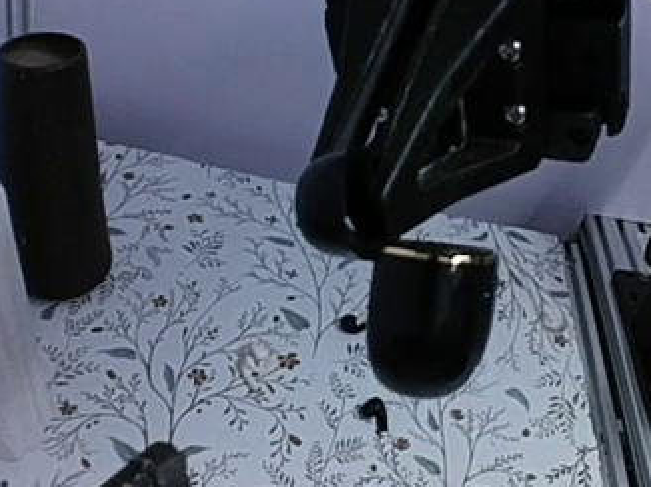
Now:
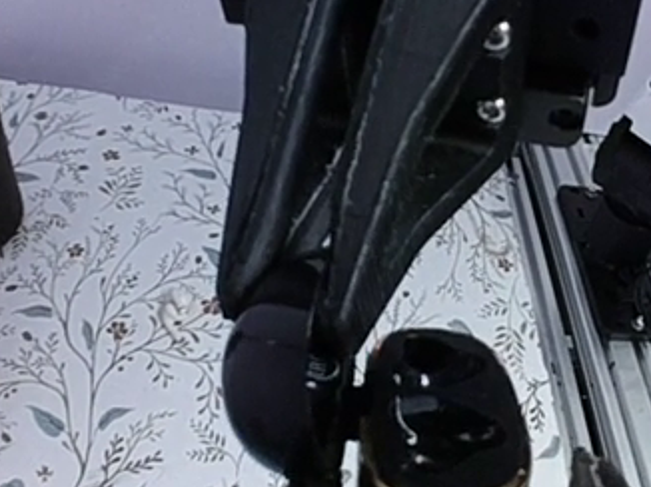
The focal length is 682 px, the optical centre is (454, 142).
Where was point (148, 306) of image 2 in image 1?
[227, 357]
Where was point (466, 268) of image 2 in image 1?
[524, 342]
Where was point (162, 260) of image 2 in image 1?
[242, 317]
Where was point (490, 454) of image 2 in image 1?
moved
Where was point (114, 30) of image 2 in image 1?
[201, 102]
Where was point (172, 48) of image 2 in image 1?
[255, 123]
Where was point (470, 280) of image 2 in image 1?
[527, 353]
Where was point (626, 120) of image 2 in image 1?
out of view
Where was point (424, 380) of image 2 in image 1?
moved
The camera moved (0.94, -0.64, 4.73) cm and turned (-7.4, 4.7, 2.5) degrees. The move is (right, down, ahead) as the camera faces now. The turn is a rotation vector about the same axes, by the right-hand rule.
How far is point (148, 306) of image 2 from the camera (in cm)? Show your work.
In image 1: (227, 357)
Lens distortion: too large to triangulate
Depth ~ 46.1 cm
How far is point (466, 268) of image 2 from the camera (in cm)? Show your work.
In image 1: (524, 342)
Lens distortion: too large to triangulate
Depth ~ 57.8 cm
